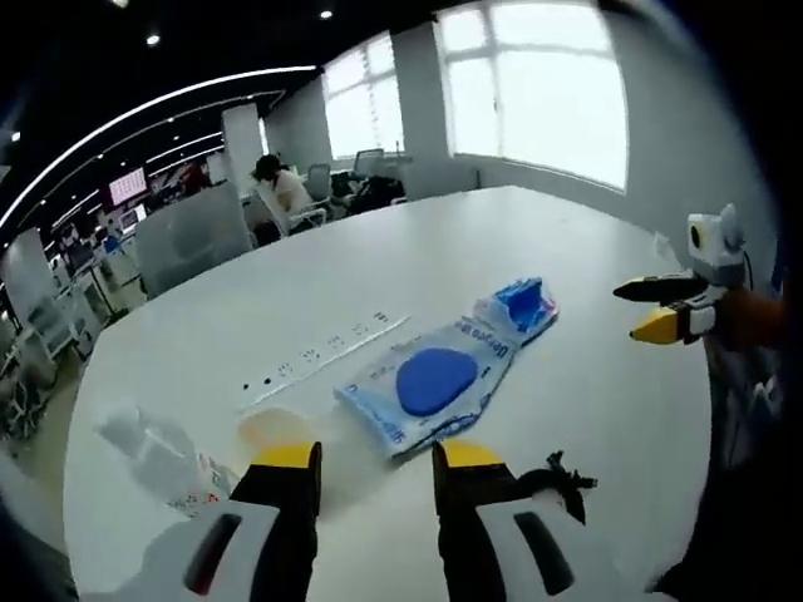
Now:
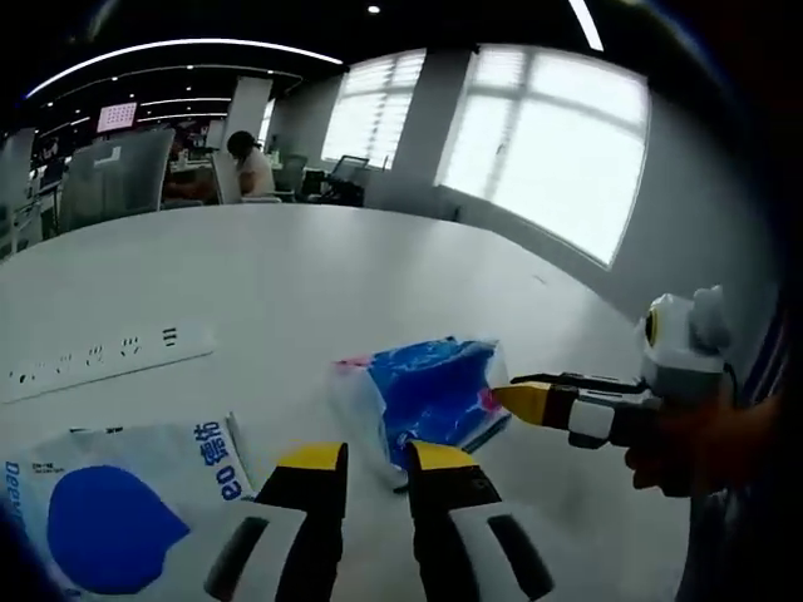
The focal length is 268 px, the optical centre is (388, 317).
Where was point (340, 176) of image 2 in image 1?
[363, 171]
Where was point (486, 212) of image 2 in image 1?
[504, 168]
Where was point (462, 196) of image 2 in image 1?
[478, 158]
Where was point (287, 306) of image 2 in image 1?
[429, 283]
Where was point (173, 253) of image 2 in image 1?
[317, 275]
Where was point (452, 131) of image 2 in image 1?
[447, 101]
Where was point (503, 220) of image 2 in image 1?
[521, 170]
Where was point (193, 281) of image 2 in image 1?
[357, 286]
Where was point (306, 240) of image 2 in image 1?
[402, 241]
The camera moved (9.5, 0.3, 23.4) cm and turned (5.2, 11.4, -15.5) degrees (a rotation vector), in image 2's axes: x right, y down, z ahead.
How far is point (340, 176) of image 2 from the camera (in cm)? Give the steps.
Match in image 1: (363, 171)
Lens distortion: too large to triangulate
Depth by eye ≈ 262.5 cm
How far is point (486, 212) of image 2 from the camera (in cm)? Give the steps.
Match in image 1: (504, 168)
Lens distortion: too large to triangulate
Depth by eye ≈ 204.5 cm
